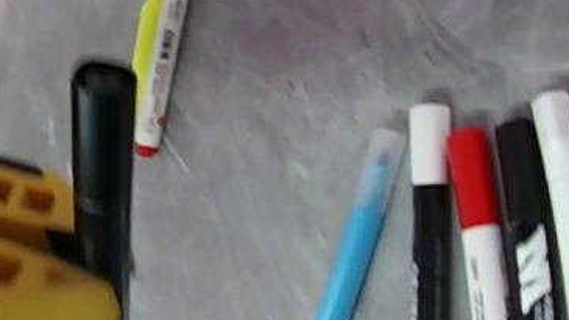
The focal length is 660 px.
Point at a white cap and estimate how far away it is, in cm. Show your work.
Location: (429, 119)
Endpoints: (430, 103), (430, 183)
Apparent size = 183 - 103 = 80 px
Physical size ≈ 3.2 cm
Distance from the camera = focal length × physical size / apparent size = 660 × 3.2 / 80 = 26.4 cm
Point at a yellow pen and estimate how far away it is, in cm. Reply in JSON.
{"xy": [148, 16], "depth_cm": 43.0}
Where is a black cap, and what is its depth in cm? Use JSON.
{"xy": [524, 194], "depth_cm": 21.5}
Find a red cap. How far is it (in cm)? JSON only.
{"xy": [468, 145], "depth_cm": 23.7}
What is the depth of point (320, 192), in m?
0.309
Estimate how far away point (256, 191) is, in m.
0.342
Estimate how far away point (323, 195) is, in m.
0.307
